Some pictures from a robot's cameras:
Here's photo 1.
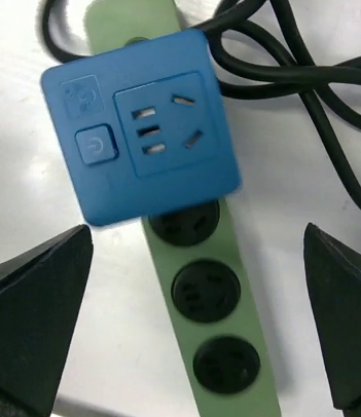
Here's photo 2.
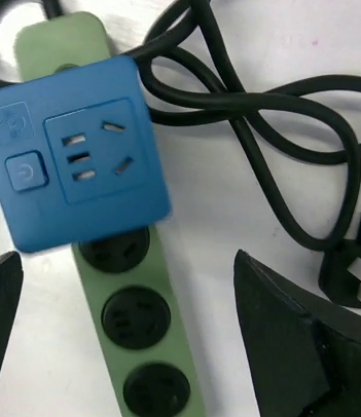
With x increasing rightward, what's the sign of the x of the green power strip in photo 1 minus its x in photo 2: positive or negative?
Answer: Positive.
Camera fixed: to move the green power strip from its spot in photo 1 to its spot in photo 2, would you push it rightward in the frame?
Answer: No.
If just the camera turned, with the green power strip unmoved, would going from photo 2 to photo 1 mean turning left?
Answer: Yes.
